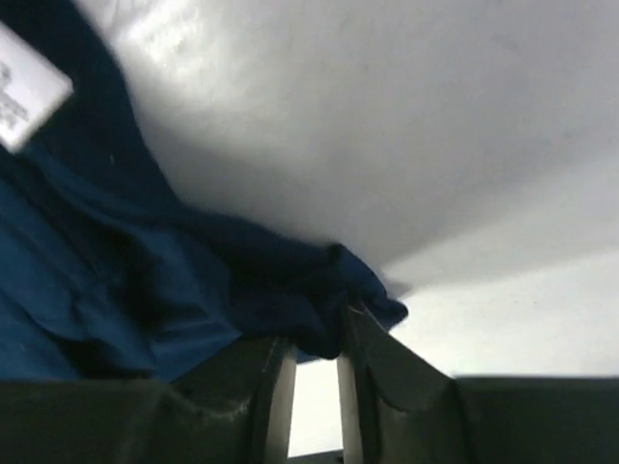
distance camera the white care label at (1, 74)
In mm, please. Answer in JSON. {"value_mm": 83}
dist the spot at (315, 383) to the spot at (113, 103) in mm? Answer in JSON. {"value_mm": 155}
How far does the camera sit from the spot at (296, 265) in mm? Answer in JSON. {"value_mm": 134}
